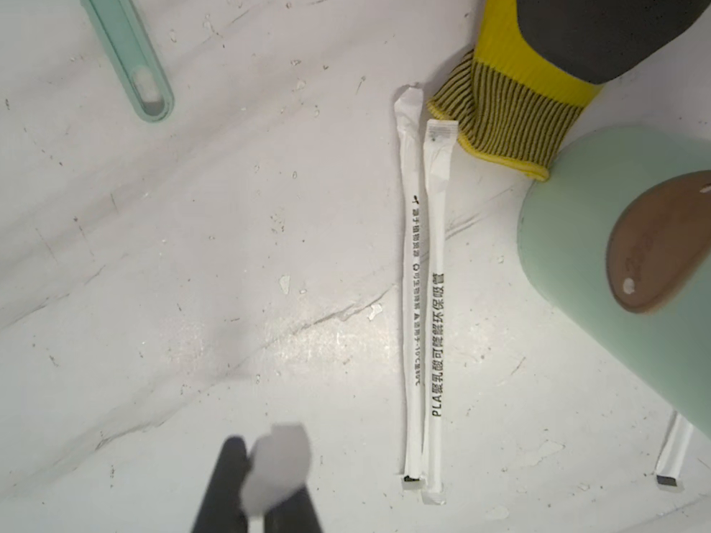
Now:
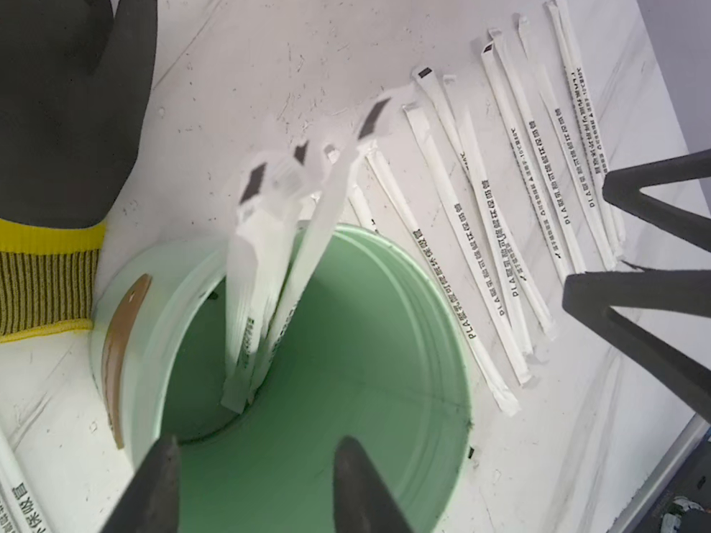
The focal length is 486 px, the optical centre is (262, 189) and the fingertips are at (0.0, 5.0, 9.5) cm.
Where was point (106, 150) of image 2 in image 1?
[656, 10]
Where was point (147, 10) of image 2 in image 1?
out of view
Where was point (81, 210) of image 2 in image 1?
[597, 64]
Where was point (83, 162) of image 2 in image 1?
[629, 15]
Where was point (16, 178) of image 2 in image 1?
[562, 10]
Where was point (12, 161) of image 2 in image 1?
out of view
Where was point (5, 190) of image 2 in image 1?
[546, 18]
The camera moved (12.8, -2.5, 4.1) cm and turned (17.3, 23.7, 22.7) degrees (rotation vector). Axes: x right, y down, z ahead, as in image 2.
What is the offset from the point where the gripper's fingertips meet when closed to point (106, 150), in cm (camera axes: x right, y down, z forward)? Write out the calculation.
Match in image 1: (656, 10)
Lens distortion: small
Without the rotation = (656, 10) rotated by (-17.3, -23.7, -22.7) degrees = (335, 109)
Disparity in x = 335 - 106 = 229 px
Pixels from centre = 335 - 262 = 73 px
Depth = (focal length × move right - pixels from centre × move ahead) / disparity = (486 × 12.8 - 73 × 4.1) / 229 = (6220.8 - 299.3) / 229 = 5921.5 / 229 = 25.9 cm
Right of the camera = (x - centre x) × depth / focal length = (106 - 262) × 25.9 / 486 = -8.3 cm
Down from the camera = (y - centre y) × depth / focal length = (150 - 189) × 25.9 / 486 = -2.1 cm
Offset = (right, down, depth) - fingertips = (-8.3, -2.1, 25.9) - (0.0, 5.0, 9.5) = (-8.3, -7.1, 16.4) cm
Is that point where the fingertips would close? no
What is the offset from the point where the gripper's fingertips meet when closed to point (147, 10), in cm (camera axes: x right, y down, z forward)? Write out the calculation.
Match in image 1: out of view, so can't triangulate
Estimated depth ≈ 25.6 cm
Right of the camera ≈ -6.1 cm
Down from the camera ≈ -8.9 cm
Offset = (right, down, depth) - fingertips = (-6.1, -8.9, 25.6) - (0.0, 5.0, 9.5) = (-6.1, -13.9, 16.1) cm
Is that point where the fingertips would close? no
